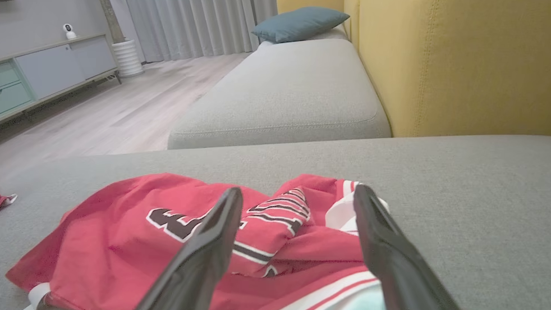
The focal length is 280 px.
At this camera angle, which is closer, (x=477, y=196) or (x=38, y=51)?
(x=477, y=196)

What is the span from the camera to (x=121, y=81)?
3231 mm

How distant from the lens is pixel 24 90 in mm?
2122

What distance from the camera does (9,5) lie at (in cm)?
236.9

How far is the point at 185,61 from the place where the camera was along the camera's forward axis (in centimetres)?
380.3

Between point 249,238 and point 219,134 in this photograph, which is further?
point 219,134

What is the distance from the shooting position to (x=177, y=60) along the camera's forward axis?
4.02 meters

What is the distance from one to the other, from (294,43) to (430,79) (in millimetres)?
1111

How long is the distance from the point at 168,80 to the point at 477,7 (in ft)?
9.57

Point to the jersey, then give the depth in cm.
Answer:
[113,246], 27.9 cm

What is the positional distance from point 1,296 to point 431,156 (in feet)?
1.72

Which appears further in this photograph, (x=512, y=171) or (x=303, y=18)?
(x=303, y=18)

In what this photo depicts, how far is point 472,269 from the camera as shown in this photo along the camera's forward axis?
0.701ft

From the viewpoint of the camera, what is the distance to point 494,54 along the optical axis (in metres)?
0.45

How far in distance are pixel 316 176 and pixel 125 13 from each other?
14.210 ft

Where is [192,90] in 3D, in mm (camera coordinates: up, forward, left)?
(545, 2427, 696)

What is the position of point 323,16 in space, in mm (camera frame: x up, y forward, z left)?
(823, 1671, -287)

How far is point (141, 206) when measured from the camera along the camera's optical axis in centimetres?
32.9
